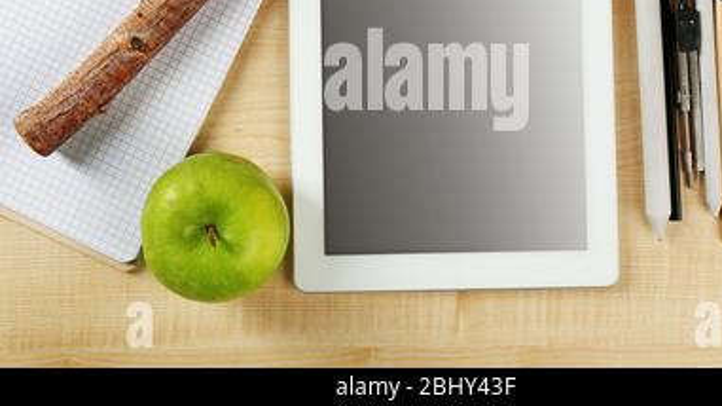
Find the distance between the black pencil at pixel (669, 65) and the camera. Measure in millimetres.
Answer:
862
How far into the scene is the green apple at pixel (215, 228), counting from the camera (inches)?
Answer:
32
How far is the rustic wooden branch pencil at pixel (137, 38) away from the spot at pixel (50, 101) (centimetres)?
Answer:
6
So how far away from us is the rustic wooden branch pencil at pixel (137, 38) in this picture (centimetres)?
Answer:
84
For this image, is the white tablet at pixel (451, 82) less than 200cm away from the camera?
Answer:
yes
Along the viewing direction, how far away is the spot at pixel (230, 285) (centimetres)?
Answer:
81
